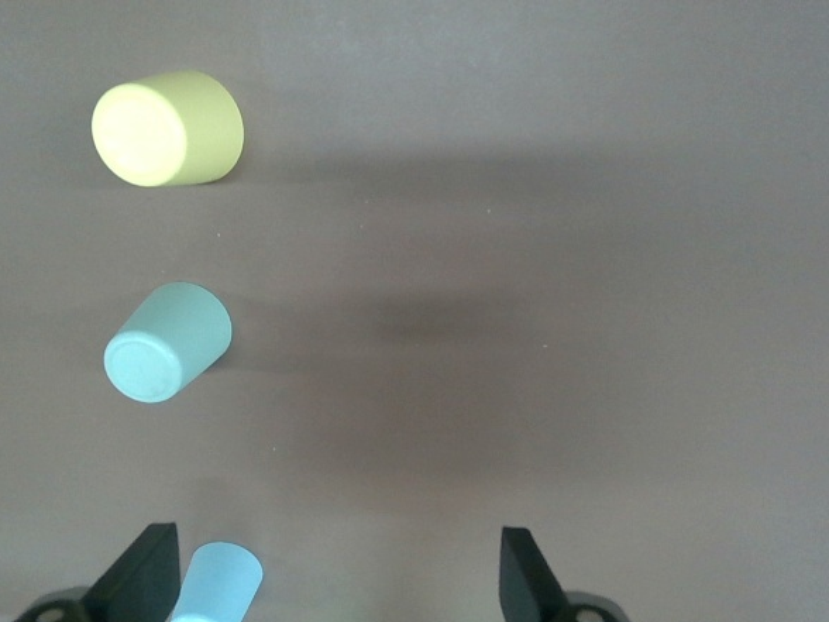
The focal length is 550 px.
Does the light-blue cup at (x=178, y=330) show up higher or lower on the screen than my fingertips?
Higher.

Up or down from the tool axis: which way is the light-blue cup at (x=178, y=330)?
Up.

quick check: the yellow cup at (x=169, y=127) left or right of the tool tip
Left.

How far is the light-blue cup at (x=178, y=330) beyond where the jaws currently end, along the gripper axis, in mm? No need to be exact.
233 mm.

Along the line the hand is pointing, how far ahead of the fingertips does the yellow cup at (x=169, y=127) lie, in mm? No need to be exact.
168 mm.

